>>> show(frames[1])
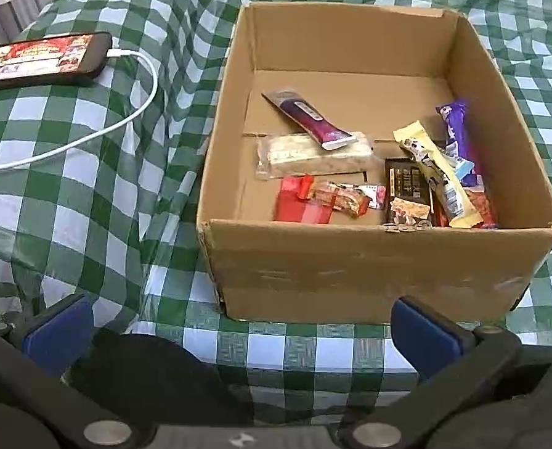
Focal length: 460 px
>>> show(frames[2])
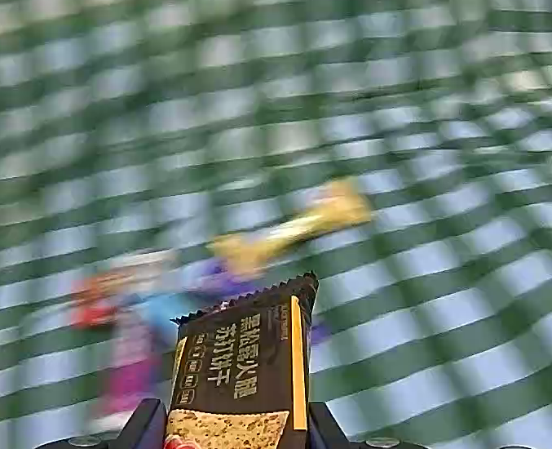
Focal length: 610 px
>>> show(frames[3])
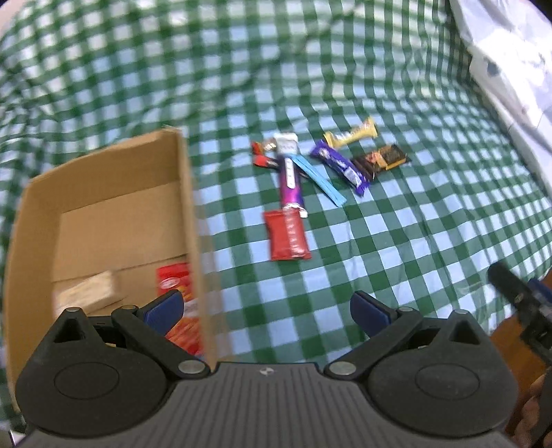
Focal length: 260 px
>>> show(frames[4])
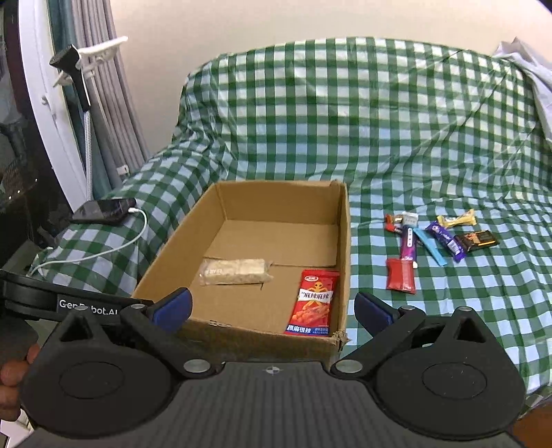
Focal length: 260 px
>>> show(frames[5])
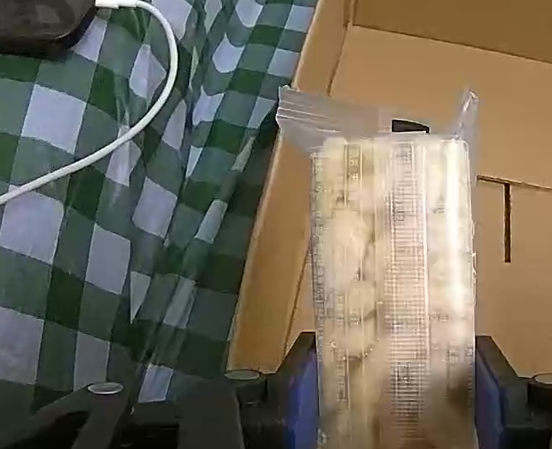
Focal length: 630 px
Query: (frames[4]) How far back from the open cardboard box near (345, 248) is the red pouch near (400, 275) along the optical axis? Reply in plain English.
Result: It's 7.5cm deeper.
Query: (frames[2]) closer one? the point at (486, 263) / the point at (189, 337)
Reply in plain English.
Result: The point at (189, 337), by the look of it.
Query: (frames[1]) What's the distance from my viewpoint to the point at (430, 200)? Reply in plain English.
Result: I'd say 41.1cm.
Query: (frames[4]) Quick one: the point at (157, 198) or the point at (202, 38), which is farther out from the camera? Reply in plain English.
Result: That would be the point at (202, 38).
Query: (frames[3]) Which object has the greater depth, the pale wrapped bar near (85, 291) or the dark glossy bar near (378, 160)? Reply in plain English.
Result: the dark glossy bar
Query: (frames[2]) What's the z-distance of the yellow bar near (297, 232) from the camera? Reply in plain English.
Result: 47.0cm.
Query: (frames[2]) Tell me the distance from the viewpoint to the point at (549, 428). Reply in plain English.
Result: Approximately 30.8cm.
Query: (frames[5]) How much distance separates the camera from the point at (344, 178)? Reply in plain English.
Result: Its depth is about 13.5cm.
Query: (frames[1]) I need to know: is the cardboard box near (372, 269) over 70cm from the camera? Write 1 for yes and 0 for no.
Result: 0
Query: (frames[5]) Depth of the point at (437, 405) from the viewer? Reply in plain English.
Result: I'd estimate 12.8cm.
